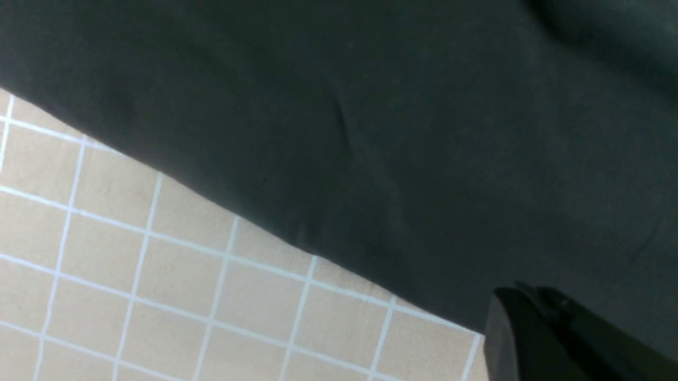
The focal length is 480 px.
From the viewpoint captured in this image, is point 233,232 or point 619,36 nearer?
point 619,36

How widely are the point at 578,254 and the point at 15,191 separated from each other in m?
0.314

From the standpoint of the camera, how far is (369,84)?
0.250 m

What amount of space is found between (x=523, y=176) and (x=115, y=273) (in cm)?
23.1

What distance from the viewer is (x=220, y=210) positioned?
0.877 feet

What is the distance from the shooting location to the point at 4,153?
0.278 meters

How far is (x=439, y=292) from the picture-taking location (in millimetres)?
256

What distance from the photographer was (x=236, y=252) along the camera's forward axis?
26.8 cm

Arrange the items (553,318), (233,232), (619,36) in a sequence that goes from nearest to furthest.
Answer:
(553,318)
(619,36)
(233,232)

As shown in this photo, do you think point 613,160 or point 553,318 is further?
point 613,160

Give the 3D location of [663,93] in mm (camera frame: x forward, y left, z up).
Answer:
(231, -151, 51)

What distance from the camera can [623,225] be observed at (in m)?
0.241

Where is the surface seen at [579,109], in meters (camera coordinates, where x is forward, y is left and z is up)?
(0.239, -0.114, 0.044)

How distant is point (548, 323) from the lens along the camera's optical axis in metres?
0.093

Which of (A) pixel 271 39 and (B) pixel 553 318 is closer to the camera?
(B) pixel 553 318

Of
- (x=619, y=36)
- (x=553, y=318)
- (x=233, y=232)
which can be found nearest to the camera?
(x=553, y=318)

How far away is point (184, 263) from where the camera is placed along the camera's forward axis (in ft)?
0.892

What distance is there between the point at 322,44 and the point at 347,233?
0.100 metres

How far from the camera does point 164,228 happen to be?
0.890 feet

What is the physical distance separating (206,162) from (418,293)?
0.136 meters

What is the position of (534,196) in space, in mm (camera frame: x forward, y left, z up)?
(246, -95, 2)

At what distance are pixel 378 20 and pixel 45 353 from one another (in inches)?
10.69

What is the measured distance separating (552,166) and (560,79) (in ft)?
0.142
